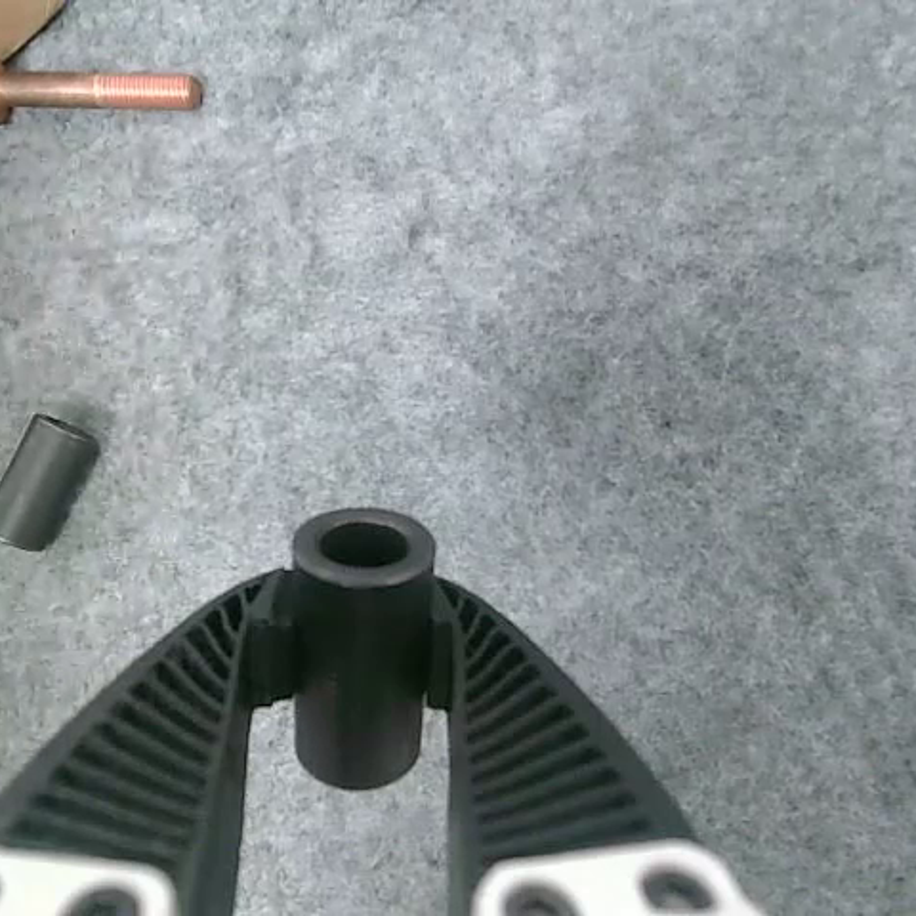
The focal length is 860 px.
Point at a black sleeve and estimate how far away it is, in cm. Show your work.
Pixel: (357, 710)
Opposite edges: (341, 786), (364, 511)
Span in the image = sqrt((364 - 341)^2 + (786 - 511)^2) = 276 px
Real span ≈ 4.3 cm
Depth = focal length * real span / span in the image = 860 * 4.3 / 276 = 13.4 cm
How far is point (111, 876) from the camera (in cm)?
7.4
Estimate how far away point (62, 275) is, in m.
0.253
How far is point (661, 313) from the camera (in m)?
0.209
